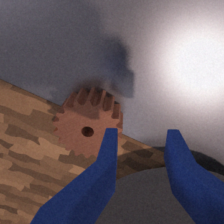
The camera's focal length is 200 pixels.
Camera view: the plate seen at (150, 200) left or right of the gripper? -> Right.
Camera view: the gear seen at (87, 117) left or right of the gripper? -> Left.
Along the approach vector, what's the offset from the TCP to the gear seen at (87, 117)? -> 3.0cm.
Tell me the distance between the camera and the plate seen at (150, 200). -> 21.2cm.
